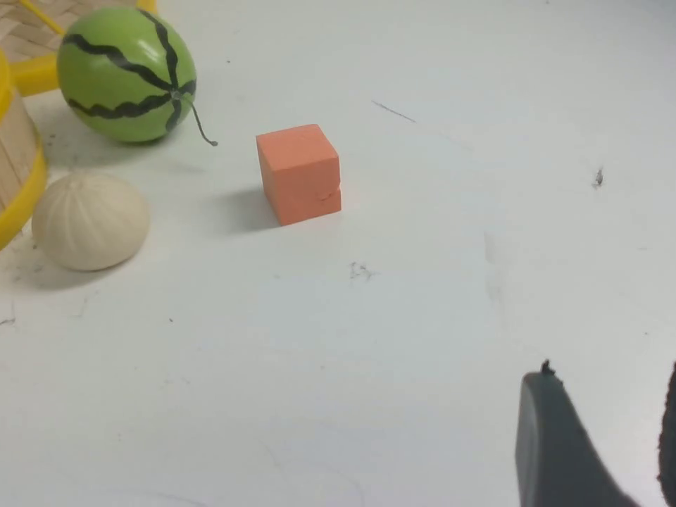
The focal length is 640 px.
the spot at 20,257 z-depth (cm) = 32.7
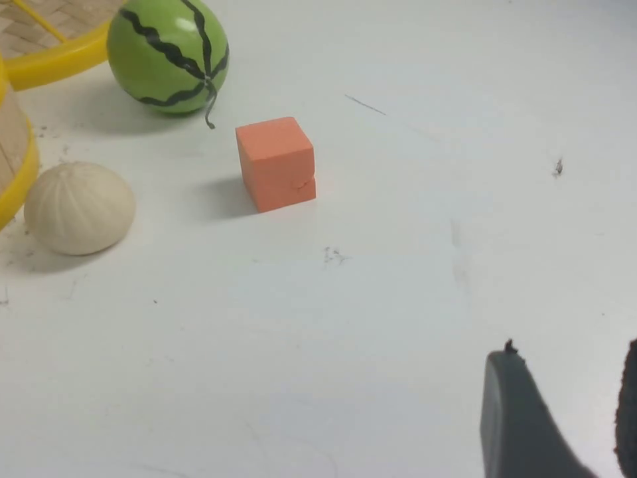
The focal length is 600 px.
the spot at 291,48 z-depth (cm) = 49.1
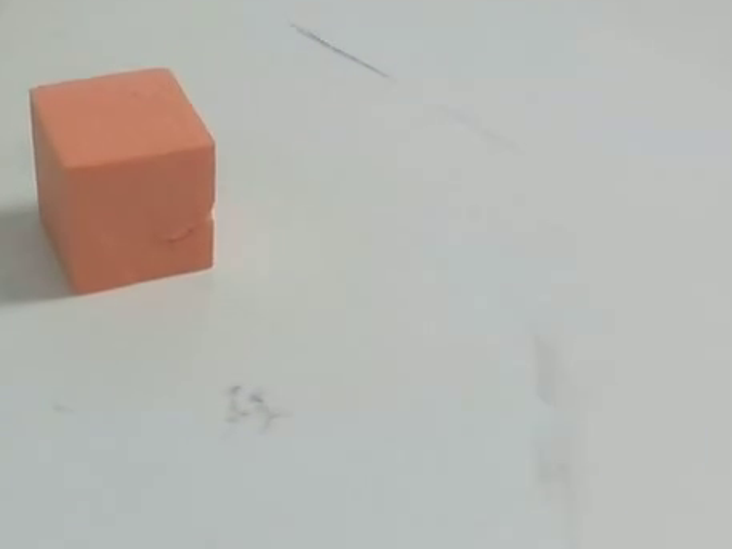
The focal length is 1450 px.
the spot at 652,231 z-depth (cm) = 36.8
